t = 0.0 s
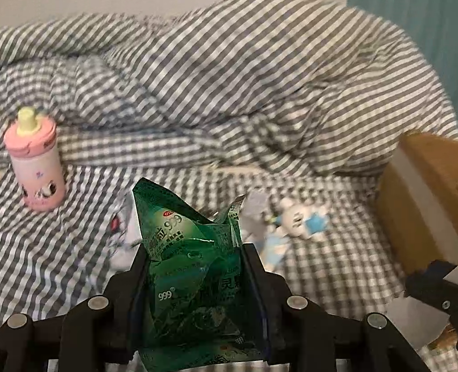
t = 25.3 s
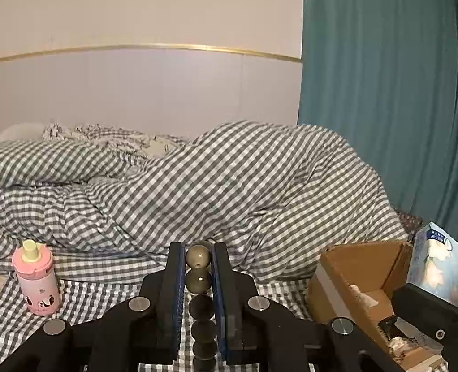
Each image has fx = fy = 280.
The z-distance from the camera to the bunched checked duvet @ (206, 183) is 53.7 centimeters.
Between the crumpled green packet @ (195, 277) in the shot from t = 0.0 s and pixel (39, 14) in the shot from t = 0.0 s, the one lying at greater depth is pixel (39, 14) in the shot from t = 0.0 s.
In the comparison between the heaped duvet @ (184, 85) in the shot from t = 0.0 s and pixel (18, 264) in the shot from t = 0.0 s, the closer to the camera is pixel (18, 264) in the shot from t = 0.0 s.
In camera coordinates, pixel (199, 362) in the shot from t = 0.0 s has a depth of 9.8 centimeters.
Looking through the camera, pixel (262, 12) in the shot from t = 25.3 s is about 119.5 centimeters away.
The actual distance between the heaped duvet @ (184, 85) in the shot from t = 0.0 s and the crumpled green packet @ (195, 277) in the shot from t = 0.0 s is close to 35.9 centimeters.
